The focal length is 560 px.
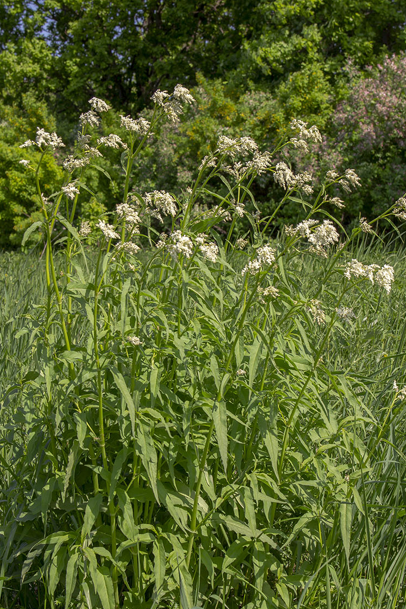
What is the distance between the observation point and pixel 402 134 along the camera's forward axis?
9173mm

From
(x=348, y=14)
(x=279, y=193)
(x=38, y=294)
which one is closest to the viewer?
(x=38, y=294)

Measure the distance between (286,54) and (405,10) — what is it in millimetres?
3304

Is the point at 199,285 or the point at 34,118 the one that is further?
the point at 34,118

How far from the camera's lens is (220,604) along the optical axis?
1925 mm

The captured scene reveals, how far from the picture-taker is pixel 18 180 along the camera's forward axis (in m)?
11.1

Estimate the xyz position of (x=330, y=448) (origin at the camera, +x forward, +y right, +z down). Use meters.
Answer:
(2.06, 0.47, 0.53)

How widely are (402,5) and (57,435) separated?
43.7ft

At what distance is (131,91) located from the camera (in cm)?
1576

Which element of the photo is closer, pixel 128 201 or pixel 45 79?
pixel 128 201

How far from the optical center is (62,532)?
164 cm

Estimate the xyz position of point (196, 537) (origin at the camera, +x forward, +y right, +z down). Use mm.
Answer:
(1780, -22, 746)

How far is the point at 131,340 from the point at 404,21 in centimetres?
1315

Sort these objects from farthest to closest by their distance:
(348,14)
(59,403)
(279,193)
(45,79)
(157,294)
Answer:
(45,79)
(348,14)
(279,193)
(157,294)
(59,403)

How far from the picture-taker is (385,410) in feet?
7.34

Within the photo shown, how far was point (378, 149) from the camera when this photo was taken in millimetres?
9470

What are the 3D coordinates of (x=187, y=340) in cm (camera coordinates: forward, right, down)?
(171, -5, 11)

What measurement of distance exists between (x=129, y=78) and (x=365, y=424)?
14.8m

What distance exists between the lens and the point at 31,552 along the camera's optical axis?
5.49 feet

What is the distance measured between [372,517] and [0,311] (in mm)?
2808

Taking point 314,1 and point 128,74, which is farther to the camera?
point 128,74

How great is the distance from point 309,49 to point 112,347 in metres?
10.9

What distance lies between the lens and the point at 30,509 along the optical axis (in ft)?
5.40
